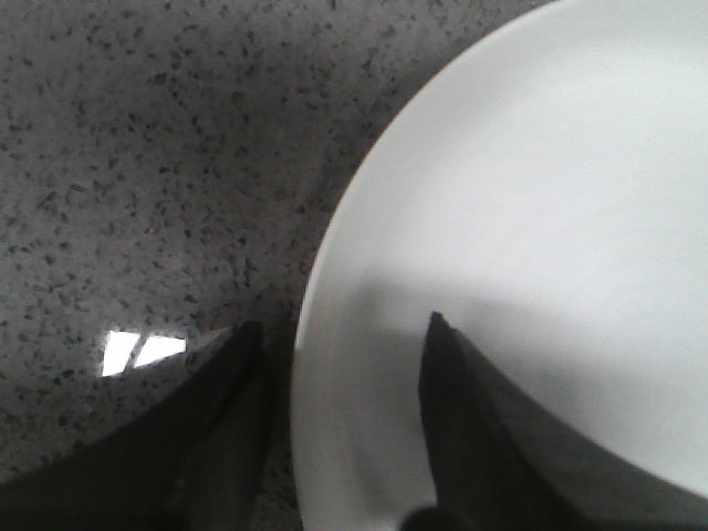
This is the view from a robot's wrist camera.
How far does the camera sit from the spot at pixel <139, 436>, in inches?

about 3.0in

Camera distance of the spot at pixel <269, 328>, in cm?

about 12.8cm

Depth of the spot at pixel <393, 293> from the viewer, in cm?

about 13.1cm

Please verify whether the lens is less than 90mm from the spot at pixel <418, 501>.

nope

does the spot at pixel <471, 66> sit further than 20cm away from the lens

nope

